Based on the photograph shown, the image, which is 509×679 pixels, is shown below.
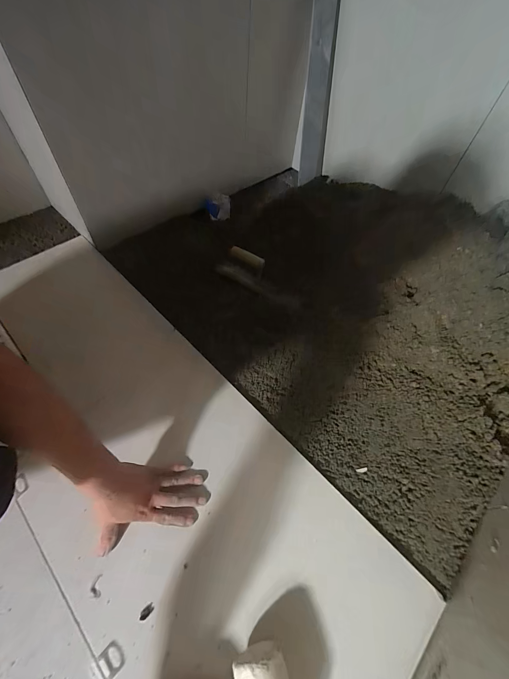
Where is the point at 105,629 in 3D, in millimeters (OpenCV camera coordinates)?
(-218, 423, 427)

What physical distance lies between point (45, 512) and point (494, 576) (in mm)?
712

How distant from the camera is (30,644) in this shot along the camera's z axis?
0.41 m

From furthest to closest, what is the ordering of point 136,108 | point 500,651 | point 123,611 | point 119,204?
point 119,204 → point 136,108 → point 123,611 → point 500,651

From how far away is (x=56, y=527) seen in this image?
0.49 metres

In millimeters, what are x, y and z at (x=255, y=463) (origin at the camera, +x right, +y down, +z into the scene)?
(1, 246, 579)

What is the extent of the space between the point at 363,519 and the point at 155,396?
552 mm

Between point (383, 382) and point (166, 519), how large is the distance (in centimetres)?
53.2

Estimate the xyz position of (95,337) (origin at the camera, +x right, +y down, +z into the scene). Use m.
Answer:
(-0.398, -0.005, 0.732)

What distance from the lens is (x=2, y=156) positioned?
117.4 cm

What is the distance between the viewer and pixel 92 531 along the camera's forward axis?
489 millimetres

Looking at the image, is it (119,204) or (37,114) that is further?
(119,204)

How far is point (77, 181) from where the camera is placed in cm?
69.0

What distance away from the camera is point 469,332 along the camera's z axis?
0.70 metres

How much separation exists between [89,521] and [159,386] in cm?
33.5

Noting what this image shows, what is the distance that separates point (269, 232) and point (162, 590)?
94.7cm

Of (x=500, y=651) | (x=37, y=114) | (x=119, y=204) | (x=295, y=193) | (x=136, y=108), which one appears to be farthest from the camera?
(x=295, y=193)

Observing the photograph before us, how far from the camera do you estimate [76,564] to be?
0.46m

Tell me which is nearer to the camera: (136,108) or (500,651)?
(500,651)

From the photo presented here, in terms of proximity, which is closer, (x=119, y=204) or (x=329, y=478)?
(x=329, y=478)

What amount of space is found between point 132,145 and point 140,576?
2.553 ft

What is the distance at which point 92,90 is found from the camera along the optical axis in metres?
0.49

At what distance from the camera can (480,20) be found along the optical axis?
67.8 centimetres
